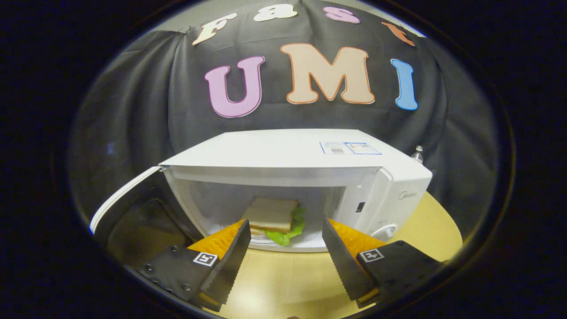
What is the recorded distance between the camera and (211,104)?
568 mm

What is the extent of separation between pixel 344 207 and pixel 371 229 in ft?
0.202

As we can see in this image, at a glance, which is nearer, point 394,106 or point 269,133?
point 269,133

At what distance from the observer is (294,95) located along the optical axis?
19.13 inches

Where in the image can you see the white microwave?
(292,160)

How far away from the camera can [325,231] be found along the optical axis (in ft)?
0.403

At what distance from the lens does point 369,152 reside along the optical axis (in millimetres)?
186

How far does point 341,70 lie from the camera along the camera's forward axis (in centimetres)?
40.6

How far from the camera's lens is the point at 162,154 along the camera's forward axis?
0.703m

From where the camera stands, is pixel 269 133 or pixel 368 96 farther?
pixel 368 96

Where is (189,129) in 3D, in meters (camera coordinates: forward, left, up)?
(0.643, 0.520, 0.218)

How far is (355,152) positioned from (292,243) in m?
0.238

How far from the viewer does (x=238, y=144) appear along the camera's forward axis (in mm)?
266

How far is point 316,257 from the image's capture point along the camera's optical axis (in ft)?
0.807

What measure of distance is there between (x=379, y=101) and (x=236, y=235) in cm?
67.3

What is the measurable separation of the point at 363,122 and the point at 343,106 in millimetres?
118

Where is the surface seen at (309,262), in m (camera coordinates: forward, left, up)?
(0.236, -0.058, -0.244)

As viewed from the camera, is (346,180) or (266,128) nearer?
(346,180)

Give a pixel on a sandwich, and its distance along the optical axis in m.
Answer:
(274, 218), 0.278 m
